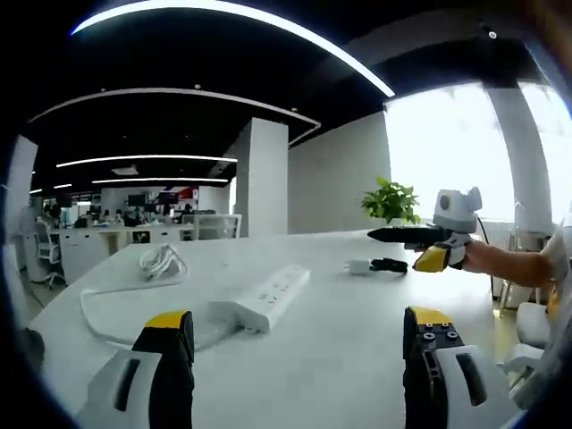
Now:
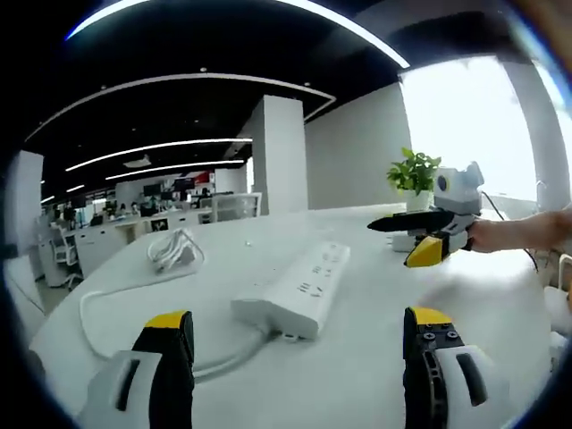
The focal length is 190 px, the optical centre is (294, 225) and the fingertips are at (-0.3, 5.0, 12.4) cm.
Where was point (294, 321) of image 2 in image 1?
[254, 318]
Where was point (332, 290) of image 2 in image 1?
[287, 301]
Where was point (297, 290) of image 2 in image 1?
[258, 298]
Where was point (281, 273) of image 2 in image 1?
[250, 285]
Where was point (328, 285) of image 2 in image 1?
[283, 297]
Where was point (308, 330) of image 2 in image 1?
[264, 326]
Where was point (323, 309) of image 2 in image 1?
[275, 313]
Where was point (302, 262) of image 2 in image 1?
[267, 279]
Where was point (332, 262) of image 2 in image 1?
[290, 280]
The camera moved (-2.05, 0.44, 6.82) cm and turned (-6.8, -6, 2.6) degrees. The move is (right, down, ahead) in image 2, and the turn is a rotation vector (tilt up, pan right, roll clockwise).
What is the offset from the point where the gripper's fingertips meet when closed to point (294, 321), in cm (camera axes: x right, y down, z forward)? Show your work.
Match in image 1: (254, 318)
Lens distortion: too large to triangulate
Estimated depth ≈ 14.4 cm
Right of the camera ≈ 0.0 cm
Down from the camera ≈ 8.0 cm
Offset = (right, down, depth) - fingertips = (0.0, 8.0, 14.4) - (-0.3, 5.0, 12.4) = (0.3, 3.0, 2.0) cm
Would closing now pinch that exact spot? no
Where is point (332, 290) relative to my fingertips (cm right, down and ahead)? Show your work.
Match in image 1: (287, 301)
Lens distortion: too large to triangulate
Estimated depth ≈ 19.4 cm
Right of the camera ≈ 4.2 cm
Down from the camera ≈ 7.1 cm
Offset = (right, down, depth) - fingertips = (4.2, 7.1, 19.4) - (-0.3, 5.0, 12.4) = (4.5, 2.1, 7.0) cm
Would closing now pinch that exact spot? no
